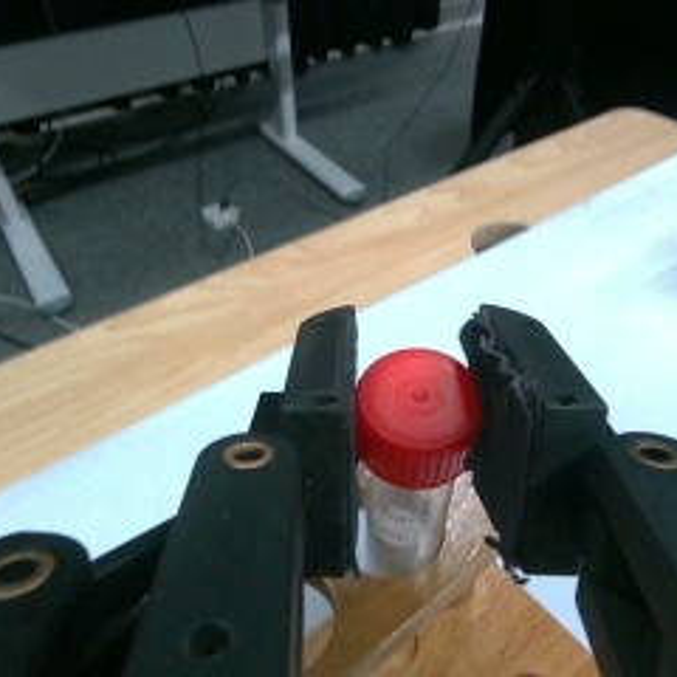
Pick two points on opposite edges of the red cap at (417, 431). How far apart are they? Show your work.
True size ≈ 2.0 cm
Edge pixels: (417, 351), (417, 486)
Size in pixels = 486 - 351 = 135 px
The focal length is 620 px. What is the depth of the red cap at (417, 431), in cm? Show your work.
Distance = focal length · true size / size in pixels = 620 · 2.0 / 135 = 9.2 cm
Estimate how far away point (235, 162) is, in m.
1.695
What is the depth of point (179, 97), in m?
2.005
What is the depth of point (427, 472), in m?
0.083
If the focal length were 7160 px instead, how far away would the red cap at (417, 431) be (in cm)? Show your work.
Distance = focal length · true size / size in pixels = 7160 · 2.0 / 135 = 106.1 cm
